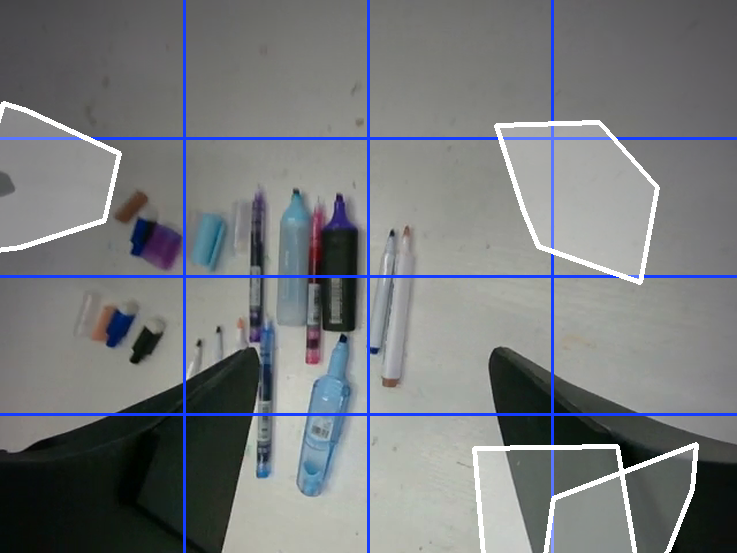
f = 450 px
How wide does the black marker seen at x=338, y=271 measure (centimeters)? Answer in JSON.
{"result_cm": 2.5}

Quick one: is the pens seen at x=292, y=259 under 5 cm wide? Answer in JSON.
{"result": true}

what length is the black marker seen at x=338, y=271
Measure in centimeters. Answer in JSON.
{"result_cm": 9.8}

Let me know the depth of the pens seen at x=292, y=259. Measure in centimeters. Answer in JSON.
{"result_cm": 33.1}

